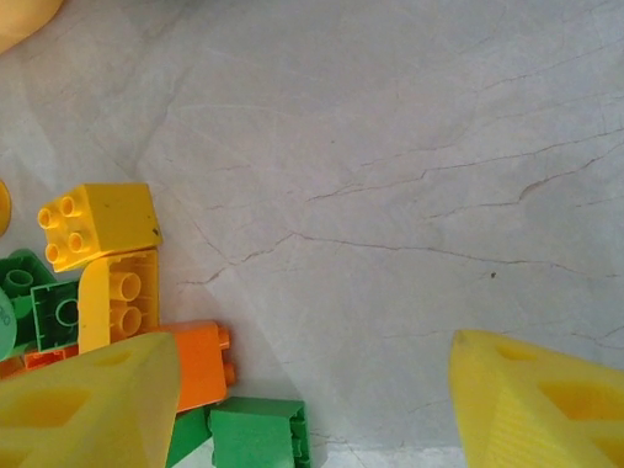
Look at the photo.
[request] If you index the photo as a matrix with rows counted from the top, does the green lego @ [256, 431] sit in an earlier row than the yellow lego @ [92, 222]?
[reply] No.
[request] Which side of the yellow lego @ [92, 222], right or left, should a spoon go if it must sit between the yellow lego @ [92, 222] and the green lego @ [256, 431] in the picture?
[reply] Right.
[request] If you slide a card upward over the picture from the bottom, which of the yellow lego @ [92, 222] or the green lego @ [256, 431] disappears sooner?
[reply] The green lego.
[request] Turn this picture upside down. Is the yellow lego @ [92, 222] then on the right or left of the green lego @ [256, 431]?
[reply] Right.
